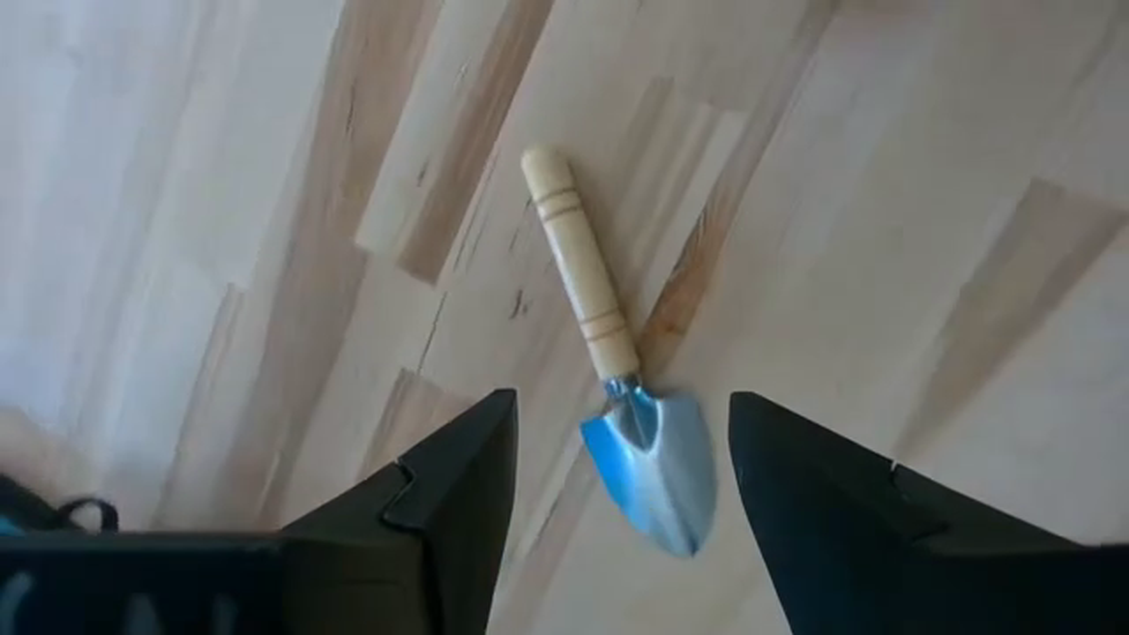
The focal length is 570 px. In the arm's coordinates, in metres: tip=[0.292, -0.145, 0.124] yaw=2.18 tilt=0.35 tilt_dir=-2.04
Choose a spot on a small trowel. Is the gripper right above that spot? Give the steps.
Small trowel: pixel (618, 381)
Spot straight below the gripper: (647, 357)
Gap right in the picture ≈ -0.011 m
Gap up in the picture ≈ -0.008 m
Picture right, in the arm's axes = (cos(yaw), sin(yaw)) = (cos(2.18), sin(2.18)) = (-0.572, 0.820)
Picture up, in the arm's axes = (-sin(yaw), cos(yaw)) = (-0.820, -0.572)
Move = gap right × picture right + gap up × picture up = -0.011 × (-0.572, 0.820) + (-0.008) × (-0.820, -0.572) = (0.013, -0.004) m
Goal = tip + move = (0.292, -0.145) + (0.013, -0.004) = (0.305, -0.149) m
Distance to move = √(0.013² + (-0.004)²) = 0.014 m
Lined up (within 0.02 m)? 0.014 < 0.02, so yes
